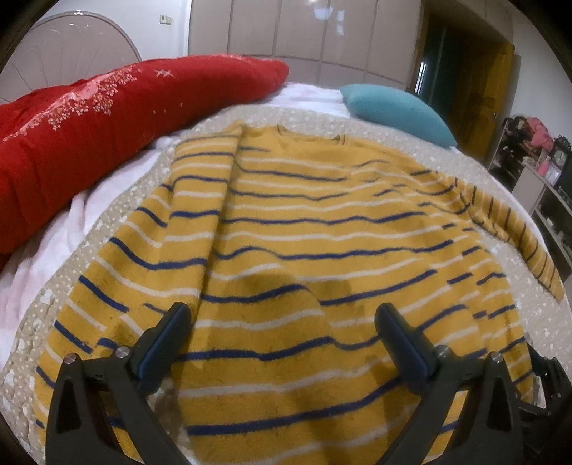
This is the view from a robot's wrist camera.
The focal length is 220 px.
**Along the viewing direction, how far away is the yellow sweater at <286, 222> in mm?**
Its depth is about 199 mm.

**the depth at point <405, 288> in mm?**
That's 155 mm.

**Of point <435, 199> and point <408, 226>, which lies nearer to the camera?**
That's point <408, 226>.

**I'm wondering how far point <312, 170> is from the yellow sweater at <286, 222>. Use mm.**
Roughly 104 mm.

